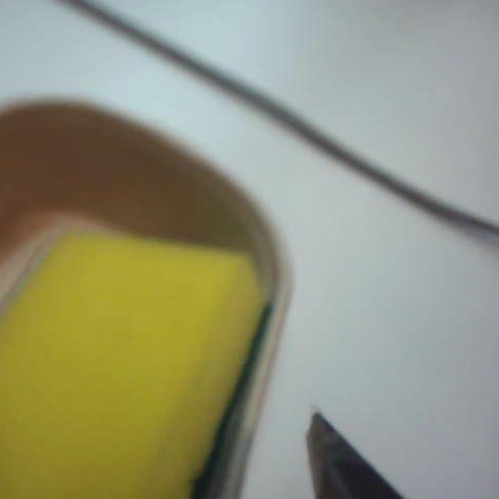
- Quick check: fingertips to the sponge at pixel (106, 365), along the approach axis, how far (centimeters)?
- 2.4 cm.
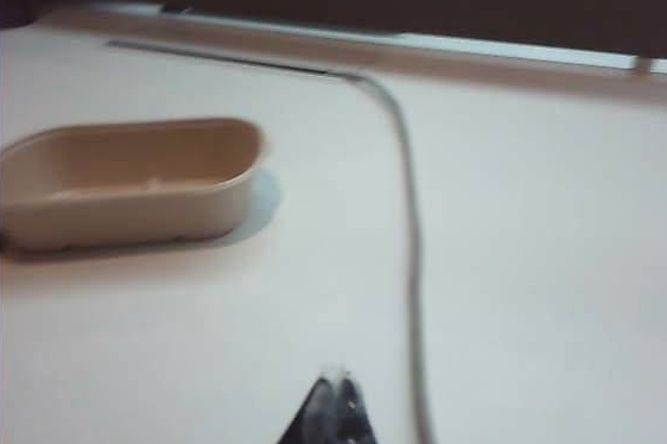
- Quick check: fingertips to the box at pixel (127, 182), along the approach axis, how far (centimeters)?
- 29.7 cm.
